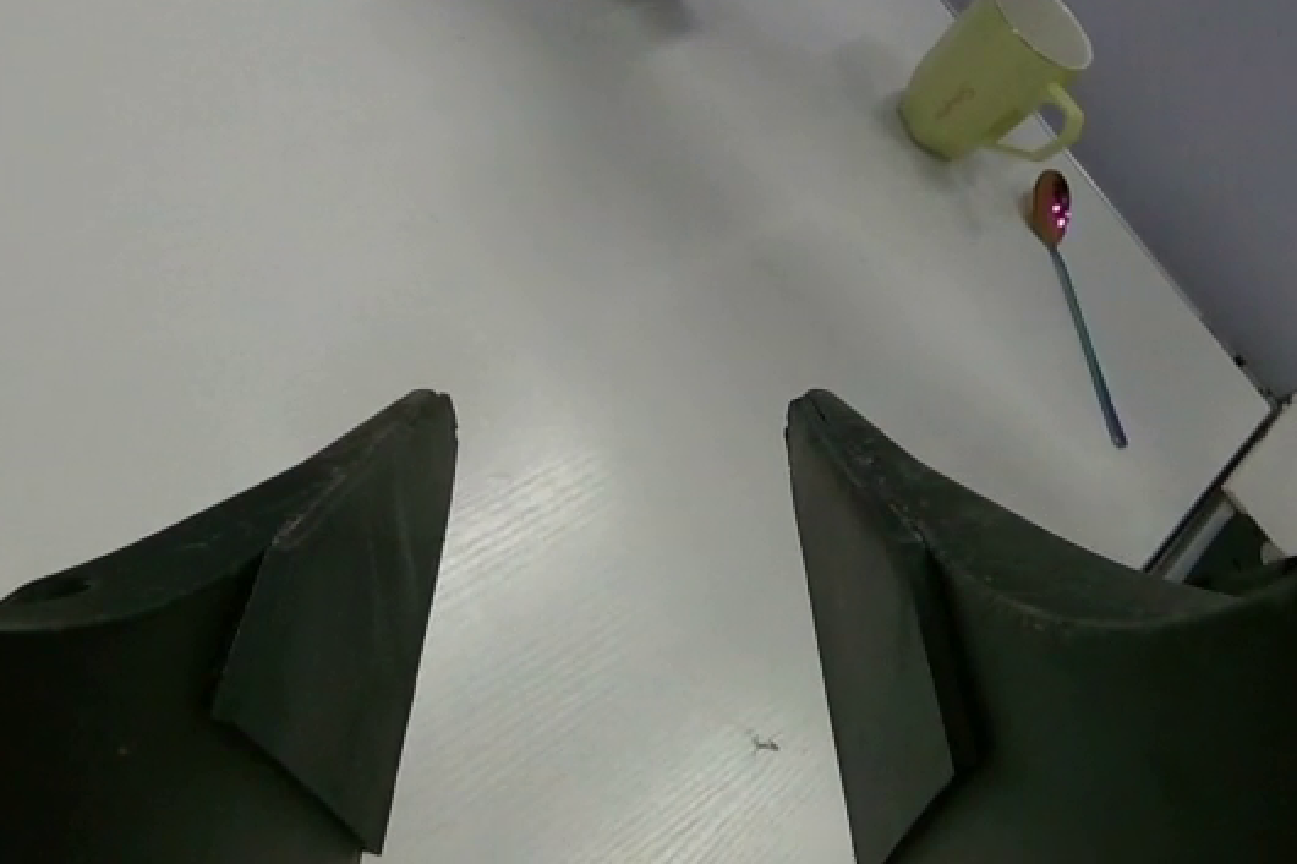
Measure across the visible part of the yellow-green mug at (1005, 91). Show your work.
Physical size ~ 12.3 cm
Edge pixels: (948, 160), (1070, 14)
Size in the image = sqrt((1070 - 948)**2 + (160 - 14)**2) = 190 px
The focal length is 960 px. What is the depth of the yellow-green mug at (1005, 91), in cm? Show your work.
Distance = focal length * physical size / size in the image = 960 * 12.3 / 190 = 62.1 cm
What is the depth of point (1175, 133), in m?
0.760
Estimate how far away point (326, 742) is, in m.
0.092
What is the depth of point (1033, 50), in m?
0.586
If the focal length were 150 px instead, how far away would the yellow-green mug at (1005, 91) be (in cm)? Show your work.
Distance = focal length * physical size / size in the image = 150 * 12.3 / 190 = 9.7 cm
